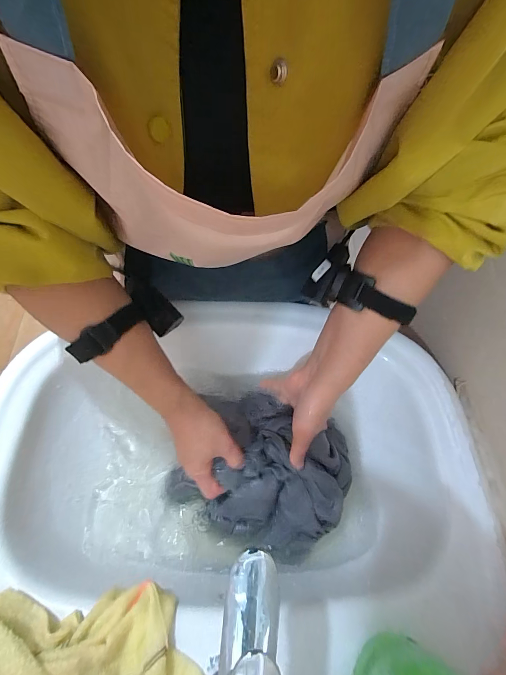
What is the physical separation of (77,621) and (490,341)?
489mm

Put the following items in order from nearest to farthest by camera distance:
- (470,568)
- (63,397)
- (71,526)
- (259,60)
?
(259,60)
(470,568)
(71,526)
(63,397)

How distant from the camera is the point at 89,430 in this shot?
0.42 m

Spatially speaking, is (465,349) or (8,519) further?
(465,349)

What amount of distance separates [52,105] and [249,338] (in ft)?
1.13

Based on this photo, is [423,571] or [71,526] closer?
[423,571]

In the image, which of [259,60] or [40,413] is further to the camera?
[40,413]

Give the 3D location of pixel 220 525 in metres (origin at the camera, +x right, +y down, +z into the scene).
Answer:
(-0.040, 0.230, 0.390)

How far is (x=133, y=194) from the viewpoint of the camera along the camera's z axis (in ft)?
0.64

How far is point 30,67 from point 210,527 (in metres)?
0.44

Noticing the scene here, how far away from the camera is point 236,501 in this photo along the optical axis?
395 millimetres

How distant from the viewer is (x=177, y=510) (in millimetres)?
418

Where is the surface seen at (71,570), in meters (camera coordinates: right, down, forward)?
(-0.199, 0.256, 0.350)

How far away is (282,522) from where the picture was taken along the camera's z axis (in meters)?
0.39

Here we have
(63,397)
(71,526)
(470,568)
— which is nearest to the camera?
(470,568)

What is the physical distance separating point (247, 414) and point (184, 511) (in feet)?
0.49

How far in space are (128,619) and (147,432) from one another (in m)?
0.21

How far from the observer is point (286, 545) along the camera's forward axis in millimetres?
384

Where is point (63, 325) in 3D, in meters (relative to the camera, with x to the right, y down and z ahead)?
(-0.169, -0.011, 0.283)

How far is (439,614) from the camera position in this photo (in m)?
0.31

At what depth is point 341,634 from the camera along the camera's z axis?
0.28 meters

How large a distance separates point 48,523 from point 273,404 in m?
0.29

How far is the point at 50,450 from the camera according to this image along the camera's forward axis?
0.39 meters
